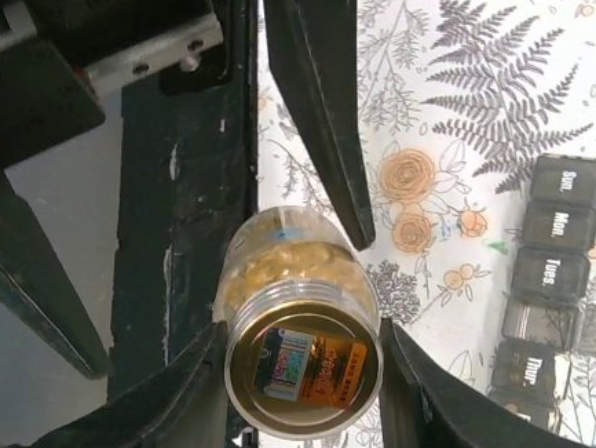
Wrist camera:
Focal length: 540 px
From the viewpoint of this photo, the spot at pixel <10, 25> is 14.4 centimeters away.
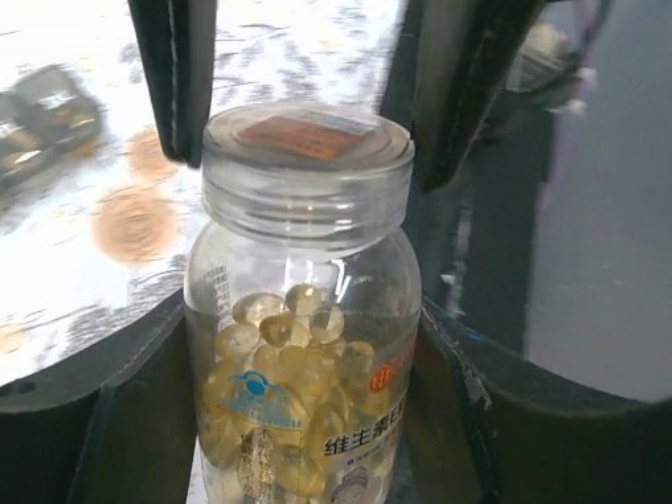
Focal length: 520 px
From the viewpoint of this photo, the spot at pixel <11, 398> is 6.5 centimeters away.
